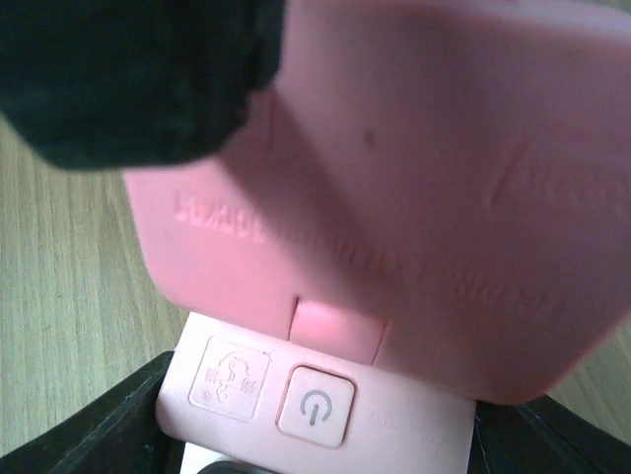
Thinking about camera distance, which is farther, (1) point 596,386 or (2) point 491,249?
(1) point 596,386

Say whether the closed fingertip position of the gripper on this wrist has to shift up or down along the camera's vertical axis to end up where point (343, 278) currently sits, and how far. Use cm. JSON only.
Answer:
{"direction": "up", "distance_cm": 2.7}

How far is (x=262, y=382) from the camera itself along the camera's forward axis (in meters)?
0.072

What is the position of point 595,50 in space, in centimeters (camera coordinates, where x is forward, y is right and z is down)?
(3.7, 2.7, -1.8)

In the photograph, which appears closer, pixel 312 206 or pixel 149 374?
pixel 312 206

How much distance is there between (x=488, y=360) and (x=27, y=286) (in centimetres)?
18.1

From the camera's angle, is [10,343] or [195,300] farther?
[10,343]

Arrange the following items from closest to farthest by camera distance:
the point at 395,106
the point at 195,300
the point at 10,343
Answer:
the point at 395,106, the point at 195,300, the point at 10,343

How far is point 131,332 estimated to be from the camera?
16.0 cm

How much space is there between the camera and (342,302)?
60 millimetres

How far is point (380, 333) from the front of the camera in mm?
62

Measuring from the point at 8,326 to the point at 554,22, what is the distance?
19.9cm

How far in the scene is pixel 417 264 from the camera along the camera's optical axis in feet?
0.176

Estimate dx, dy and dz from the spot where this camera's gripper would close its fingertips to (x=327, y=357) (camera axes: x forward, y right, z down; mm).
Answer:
(-22, 2, -10)

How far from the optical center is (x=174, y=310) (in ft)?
0.539

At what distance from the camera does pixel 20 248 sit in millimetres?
168

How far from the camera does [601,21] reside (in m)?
0.036

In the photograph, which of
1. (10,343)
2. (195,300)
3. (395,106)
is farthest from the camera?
(10,343)

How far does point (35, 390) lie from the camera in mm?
148

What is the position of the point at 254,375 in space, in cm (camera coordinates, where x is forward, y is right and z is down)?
(7.3, -1.2, 2.6)

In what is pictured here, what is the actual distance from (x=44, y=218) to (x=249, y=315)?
15.6 cm

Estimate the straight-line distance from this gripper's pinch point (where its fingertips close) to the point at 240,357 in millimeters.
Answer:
29

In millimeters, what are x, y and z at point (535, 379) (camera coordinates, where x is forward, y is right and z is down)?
(61, 35, 22)

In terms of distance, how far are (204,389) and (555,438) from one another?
0.060 metres

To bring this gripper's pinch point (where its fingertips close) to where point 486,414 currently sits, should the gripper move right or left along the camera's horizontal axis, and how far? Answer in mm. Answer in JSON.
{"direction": "right", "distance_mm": 35}
